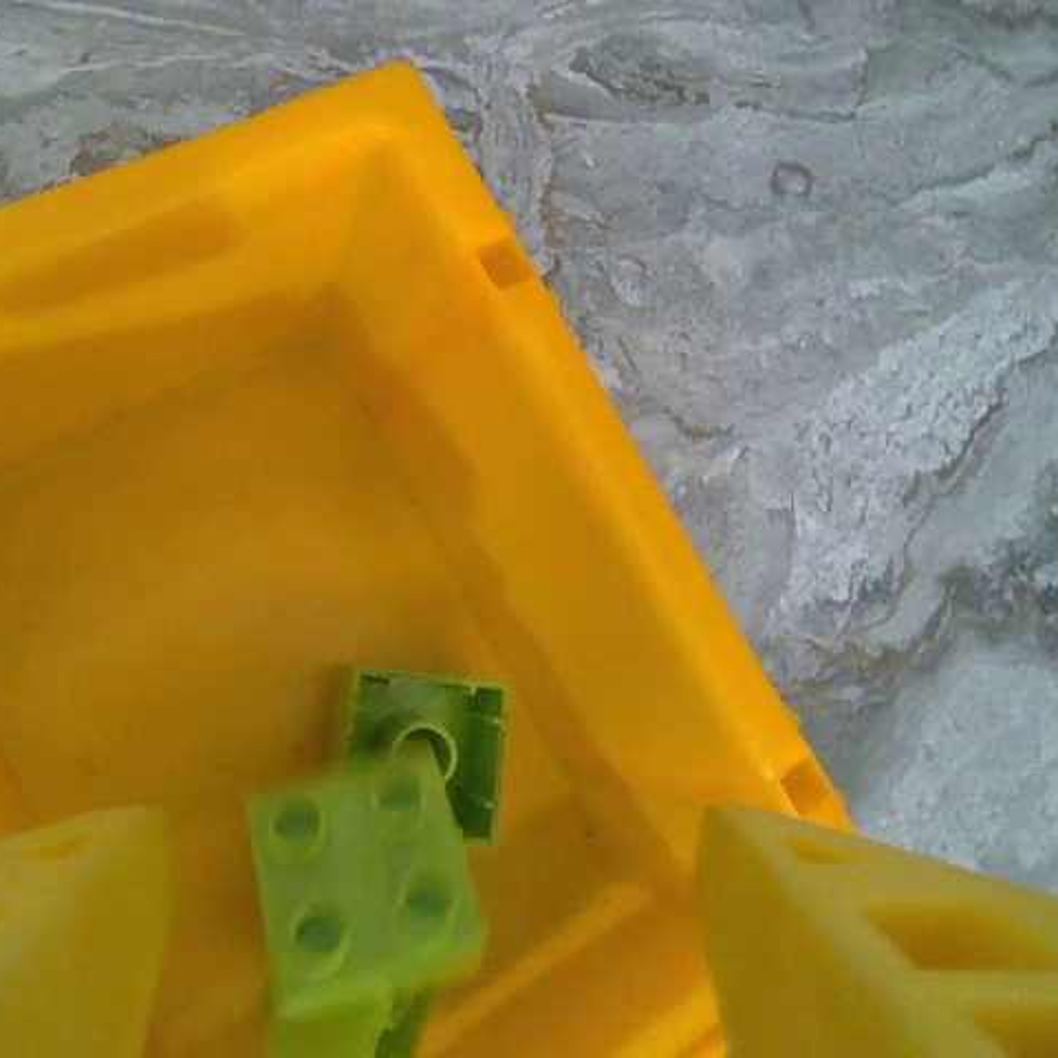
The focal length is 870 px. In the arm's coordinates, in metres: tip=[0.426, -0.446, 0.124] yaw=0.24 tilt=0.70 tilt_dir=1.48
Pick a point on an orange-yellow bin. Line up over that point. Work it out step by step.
Orange-yellow bin: at (217, 424)
Spot straight below the gripper: (348, 806)
Error right in the image ≈ -0.024 m
Error up in the image ≈ 0.077 m
Image right, in the arm's axes = (cos(yaw), sin(yaw)) = (cos(0.24), sin(0.24)) = (0.971, 0.238)
Image up, in the arm's axes = (-sin(yaw), cos(yaw)) = (-0.238, 0.971)
Move = error right * image right + error up * image up = -0.024 * (0.971, 0.238) + 0.077 * (-0.238, 0.971) = (-0.042, 0.069) m
Goal = tip + move = (0.426, -0.446) + (-0.042, 0.069) = (0.384, -0.377) m
Distance to move = sqrt((-0.042)^2 + 0.069^2) = 0.081 m
Lined up before moving (within 0.02 m)? 0.081 >= 0.02, so no
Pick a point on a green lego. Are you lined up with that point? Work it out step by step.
Green lego: at (373, 924)
Spot straight below the gripper: (348, 806)
Error right in the image ≈ 0.003 m
Error up in the image ≈ -0.017 m
Image right, in the arm's axes = (cos(yaw), sin(yaw)) = (cos(0.24), sin(0.24)) = (0.971, 0.238)
Image up, in the arm's axes = (-sin(yaw), cos(yaw)) = (-0.238, 0.971)
Move = error right * image right + error up * image up = 0.003 * (0.971, 0.238) + (-0.017) * (-0.238, 0.971) = (0.007, -0.016) m
Goal = tip + move = (0.426, -0.446) + (0.007, -0.016) = (0.433, -0.462) m
Distance to move = sqrt(0.007^2 + (-0.016)^2) = 0.017 m
Lined up (within 0.02 m)? 0.017 < 0.02, so yes
